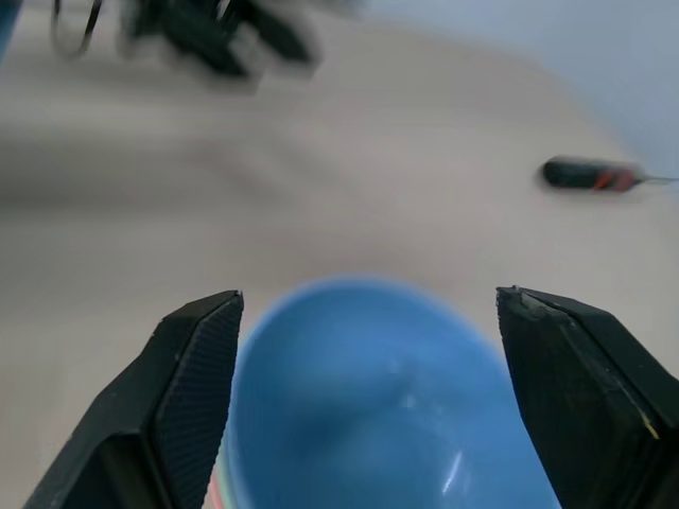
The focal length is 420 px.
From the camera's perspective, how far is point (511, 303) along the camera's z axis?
94 mm

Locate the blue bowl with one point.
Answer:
(371, 391)

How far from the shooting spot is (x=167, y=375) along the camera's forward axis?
0.208 ft

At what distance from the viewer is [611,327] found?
7.1 cm

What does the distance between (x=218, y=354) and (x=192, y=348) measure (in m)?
0.014

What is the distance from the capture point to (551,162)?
0.479 meters

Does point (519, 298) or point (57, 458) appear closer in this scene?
point (57, 458)

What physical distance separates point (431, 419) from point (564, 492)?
0.166 meters

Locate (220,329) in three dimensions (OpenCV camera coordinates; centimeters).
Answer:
(-2.3, 1.5, 8.5)

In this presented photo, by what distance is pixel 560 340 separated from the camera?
0.072 meters

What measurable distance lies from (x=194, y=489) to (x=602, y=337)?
2.84 inches

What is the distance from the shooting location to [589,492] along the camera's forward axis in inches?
2.55

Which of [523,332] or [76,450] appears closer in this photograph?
[76,450]

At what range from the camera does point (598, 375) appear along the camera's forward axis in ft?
0.208

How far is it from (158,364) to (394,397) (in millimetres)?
185

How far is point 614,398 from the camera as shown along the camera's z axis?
60 millimetres

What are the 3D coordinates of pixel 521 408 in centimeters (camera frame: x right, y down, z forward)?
(3.9, 3.2, 8.7)
